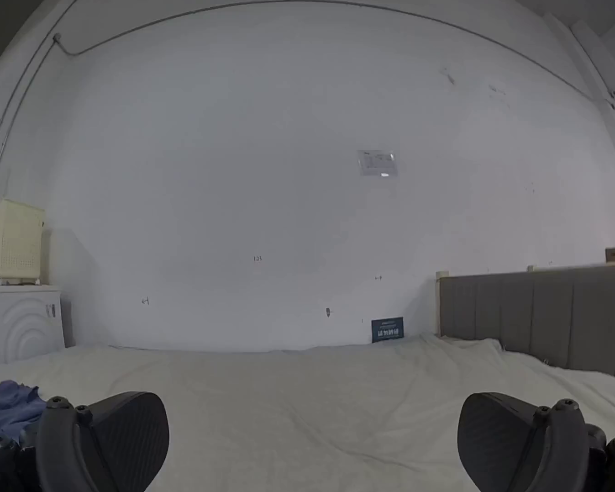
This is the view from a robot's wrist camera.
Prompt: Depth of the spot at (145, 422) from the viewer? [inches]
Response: 2.4in

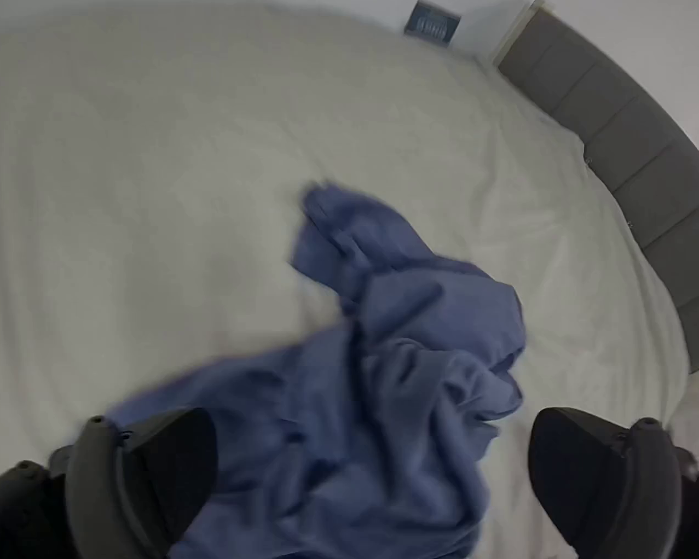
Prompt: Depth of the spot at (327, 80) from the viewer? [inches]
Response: 17.3in

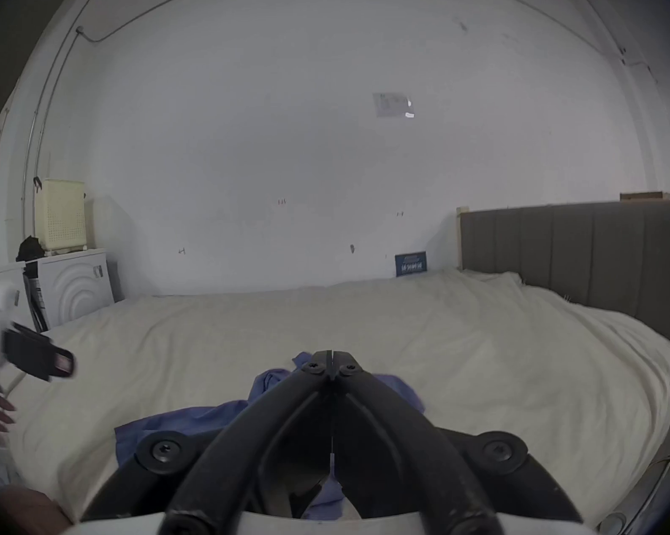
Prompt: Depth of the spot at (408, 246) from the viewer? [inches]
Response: 48.8in

